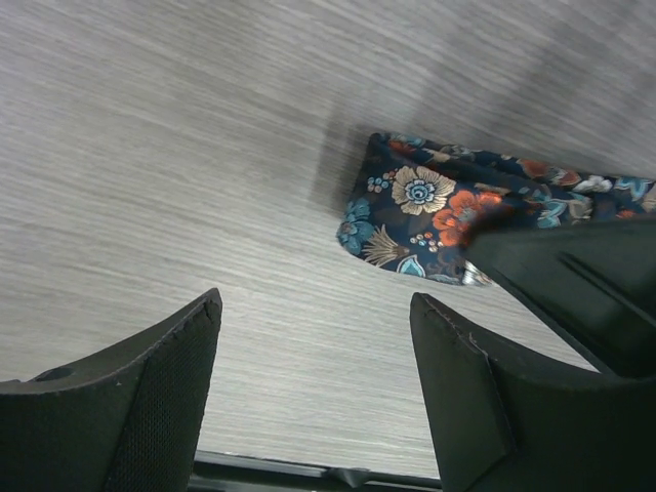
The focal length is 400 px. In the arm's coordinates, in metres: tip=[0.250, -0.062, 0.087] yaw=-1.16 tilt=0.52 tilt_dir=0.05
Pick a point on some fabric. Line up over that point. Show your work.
Fabric: at (424, 195)
Spot straight below the gripper: (292, 228)
Error right in the picture ≈ 0.049 m
Error up in the picture ≈ 0.030 m
Picture right, in the arm's axes = (cos(yaw), sin(yaw)) = (cos(-1.16), sin(-1.16)) = (0.399, -0.917)
Picture up, in the arm's axes = (-sin(yaw), cos(yaw)) = (0.917, 0.399)
Move = error right · picture right + error up · picture up = 0.049 · (0.399, -0.917) + 0.030 · (0.917, 0.399) = (0.047, -0.033) m
Target = tip + move = (0.250, -0.062) + (0.047, -0.033) = (0.297, -0.095) m
Length of the move = √(0.047² + (-0.033)²) = 0.057 m
Lined up already (within 0.02 m)? 0.057 ≥ 0.02, so no
